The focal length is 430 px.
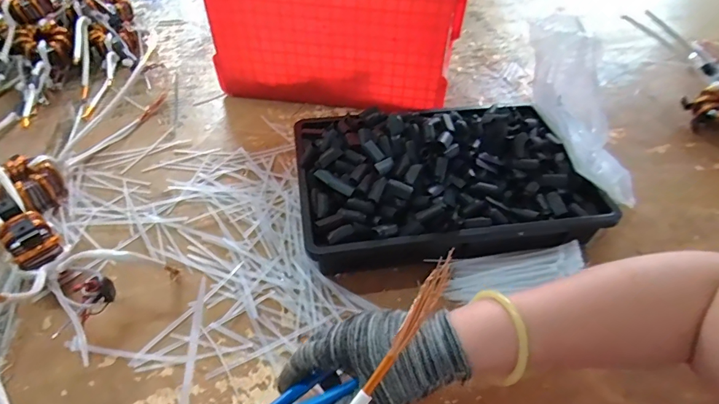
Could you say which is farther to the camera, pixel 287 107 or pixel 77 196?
pixel 287 107

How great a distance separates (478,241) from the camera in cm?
49.1

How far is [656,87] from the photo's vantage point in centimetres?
83.1

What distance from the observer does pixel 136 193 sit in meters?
0.591

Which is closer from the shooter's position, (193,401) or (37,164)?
(193,401)

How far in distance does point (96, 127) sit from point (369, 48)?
44.9cm

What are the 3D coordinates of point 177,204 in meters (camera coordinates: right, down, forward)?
(-0.242, 0.003, 0.581)

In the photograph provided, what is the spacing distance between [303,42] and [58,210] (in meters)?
0.411

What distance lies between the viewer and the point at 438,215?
0.483 meters

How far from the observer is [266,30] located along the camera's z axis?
0.658m

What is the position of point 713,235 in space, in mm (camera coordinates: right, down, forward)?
(471, 45, 578)

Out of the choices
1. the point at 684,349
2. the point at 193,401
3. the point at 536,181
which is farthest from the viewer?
the point at 536,181

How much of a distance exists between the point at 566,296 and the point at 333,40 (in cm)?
48.7

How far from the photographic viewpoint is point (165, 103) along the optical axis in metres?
0.741

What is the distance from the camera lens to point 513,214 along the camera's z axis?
1.651ft

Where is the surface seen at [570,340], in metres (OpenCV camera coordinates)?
(0.170, 0.111, 0.349)

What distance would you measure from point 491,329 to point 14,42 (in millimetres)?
867

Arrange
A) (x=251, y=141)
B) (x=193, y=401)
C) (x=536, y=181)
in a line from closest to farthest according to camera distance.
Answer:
(x=193, y=401) → (x=536, y=181) → (x=251, y=141)

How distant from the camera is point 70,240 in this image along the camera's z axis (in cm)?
53.7

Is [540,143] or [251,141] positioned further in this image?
[251,141]

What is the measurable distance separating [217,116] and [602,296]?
61.7cm

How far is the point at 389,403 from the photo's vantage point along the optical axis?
0.996ft

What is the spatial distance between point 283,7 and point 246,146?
21.0 cm
